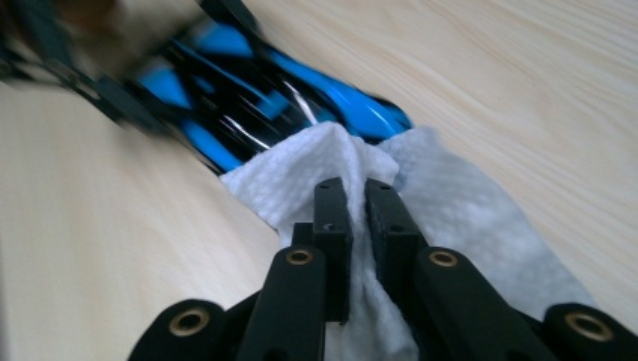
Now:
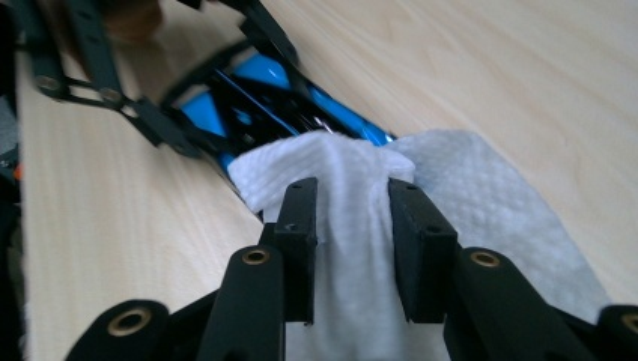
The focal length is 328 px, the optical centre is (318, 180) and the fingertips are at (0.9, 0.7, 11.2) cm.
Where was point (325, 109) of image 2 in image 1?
[288, 70]
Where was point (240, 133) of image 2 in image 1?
[203, 101]
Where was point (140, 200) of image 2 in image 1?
[109, 184]
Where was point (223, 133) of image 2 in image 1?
[188, 104]
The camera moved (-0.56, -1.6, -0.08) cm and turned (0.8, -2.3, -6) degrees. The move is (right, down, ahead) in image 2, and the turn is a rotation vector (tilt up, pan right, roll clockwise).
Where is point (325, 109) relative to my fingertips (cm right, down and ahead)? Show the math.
Match in image 1: (288, 70)
Lens distortion: small
With the camera's turn undone = (288, 70) rotated by (-0.8, 2.3, 6) degrees = (313, 73)
Parallax in y = 73 - 109 = -36 px
Pixels from centre = 73 - 180 = -107 px
Depth = (focal length * move down - pixels from centre * move ahead) / parallax = (328 * (-1.6) - (-107) * (-0.08)) / (-36) = (-524.8 - 8.56) / (-36) = -533.36 / (-36) = 14.8 cm
Right of the camera = (x - centre x) * depth / focal length = (325 - 318) * 14.8 / 328 = 0.3 cm
Down from the camera = (y - centre y) * depth / focal length = (109 - 180) * 14.8 / 328 = -3.2 cm
From the fingertips = (right, down, depth) - fingertips = (0.3, -3.2, 14.8) - (0.9, 0.7, 11.2) = (-0.6, -3.9, 3.6) cm
Between the fingers? no
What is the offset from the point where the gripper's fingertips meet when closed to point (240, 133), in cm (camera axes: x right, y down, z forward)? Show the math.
Match in image 1: (203, 101)
Lens distortion: small
With the camera's turn undone = (203, 101) rotated by (-0.8, 2.3, 6) degrees = (226, 96)
Parallax in y = 96 - 133 = -37 px
Pixels from centre = 96 - 180 = -84 px
Depth = (focal length * move down - pixels from centre * move ahead) / parallax = (328 * (-1.6) - (-84) * (-0.08)) / (-37) = (-524.8 - 6.72) / (-37) = -531.52 / (-37) = 14.4 cm
Right of the camera = (x - centre x) * depth / focal length = (240 - 318) * 14.4 / 328 = -3.4 cm
Down from the camera = (y - centre y) * depth / focal length = (133 - 180) * 14.4 / 328 = -2.1 cm
From the fingertips = (right, down, depth) - fingertips = (-3.4, -2.1, 14.4) - (0.9, 0.7, 11.2) = (-4.3, -2.8, 3.2) cm
Between the fingers? no
